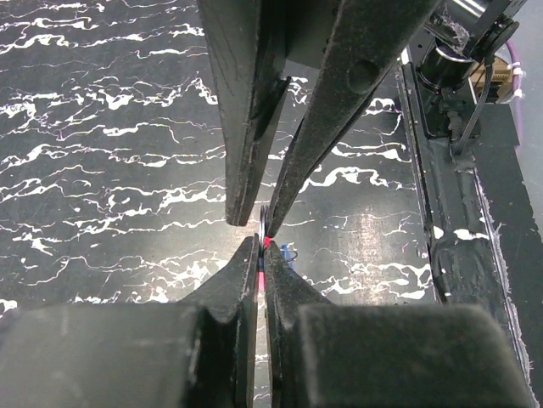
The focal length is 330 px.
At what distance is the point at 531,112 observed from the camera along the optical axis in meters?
0.438

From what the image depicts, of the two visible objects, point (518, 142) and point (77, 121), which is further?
point (77, 121)

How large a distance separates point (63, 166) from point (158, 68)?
0.665 ft

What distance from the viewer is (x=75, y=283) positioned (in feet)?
1.339

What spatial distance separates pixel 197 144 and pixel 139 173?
8.8 centimetres

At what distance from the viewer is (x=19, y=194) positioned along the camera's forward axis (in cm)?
45.7

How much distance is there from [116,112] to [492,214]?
52.4cm

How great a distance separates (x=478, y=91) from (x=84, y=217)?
22.24 inches

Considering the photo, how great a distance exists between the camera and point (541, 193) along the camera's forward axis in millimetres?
400

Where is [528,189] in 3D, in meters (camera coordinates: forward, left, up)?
(0.402, -0.322, 0.020)

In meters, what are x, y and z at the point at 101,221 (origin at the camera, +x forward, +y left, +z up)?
(0.433, 0.215, -0.020)

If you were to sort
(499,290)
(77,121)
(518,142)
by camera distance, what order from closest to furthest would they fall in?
(499,290) → (518,142) → (77,121)

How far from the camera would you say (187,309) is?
0.113ft

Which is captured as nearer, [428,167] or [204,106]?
[428,167]

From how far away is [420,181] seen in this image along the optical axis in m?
0.417

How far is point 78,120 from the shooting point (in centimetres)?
49.2

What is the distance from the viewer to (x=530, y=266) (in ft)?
1.219
